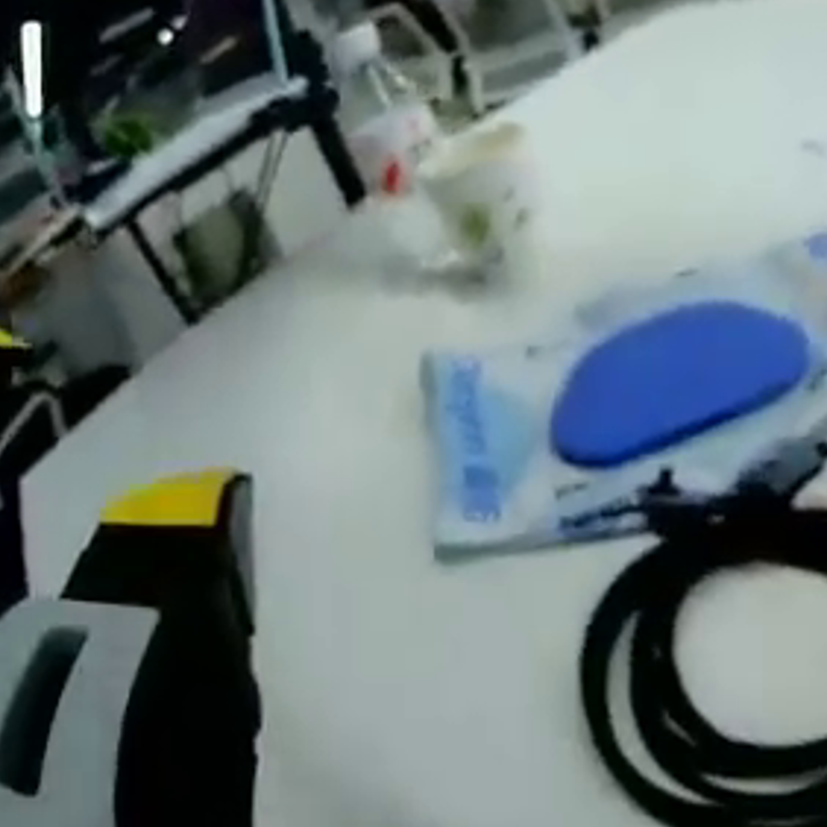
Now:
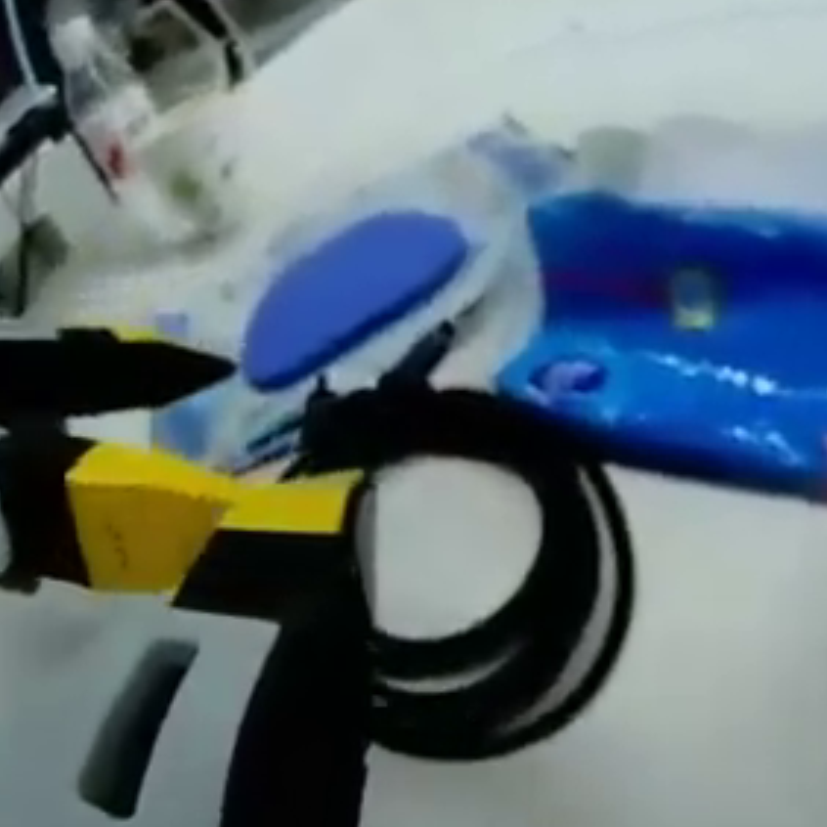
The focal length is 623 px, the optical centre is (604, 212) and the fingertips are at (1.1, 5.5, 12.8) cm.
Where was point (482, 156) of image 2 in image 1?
[825, 263]
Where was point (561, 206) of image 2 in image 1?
out of view
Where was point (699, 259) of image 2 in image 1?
out of view
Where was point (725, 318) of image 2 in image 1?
out of view
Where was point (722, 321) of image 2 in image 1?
out of view
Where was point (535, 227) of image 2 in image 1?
out of view
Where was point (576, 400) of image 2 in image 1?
out of view
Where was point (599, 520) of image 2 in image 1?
out of view
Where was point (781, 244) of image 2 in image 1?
out of view
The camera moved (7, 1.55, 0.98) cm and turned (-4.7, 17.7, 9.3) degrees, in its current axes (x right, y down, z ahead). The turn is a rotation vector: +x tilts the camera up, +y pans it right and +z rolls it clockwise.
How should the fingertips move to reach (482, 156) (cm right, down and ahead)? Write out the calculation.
Same point in image 1: (825, 263)
Lens distortion: too large to triangulate
Depth by eye ≈ 28.3 cm
Right of the camera = (x − centre x) × depth / focal length = (482 − 604) × 28.3 / 623 = -5.5 cm
Down from the camera = (y − centre y) × depth / focal length = (156 − 212) × 28.3 / 623 = -2.5 cm
From the fingertips = (right, down, depth) − fingertips = (-5.5, -2.5, 28.3) − (1.1, 5.5, 12.8) = (-6.6, -8.0, 15.5) cm
Is that point where the fingertips would close? no
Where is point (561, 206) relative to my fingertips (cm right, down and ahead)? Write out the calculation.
Same point in image 1: out of view, so can't triangulate
Depth by eye ≈ 17.2 cm
Right of the camera = (x − centre x) × depth / focal length = (561 − 604) × 17.2 / 623 = -1.2 cm
Down from the camera = (y − centre y) × depth / focal length = (206 − 212) × 17.2 / 623 = -0.2 cm
From the fingertips = (right, down, depth) − fingertips = (-1.2, -0.2, 17.2) − (1.1, 5.5, 12.8) = (-2.3, -5.7, 4.4) cm
Is that point where the fingertips would close? no
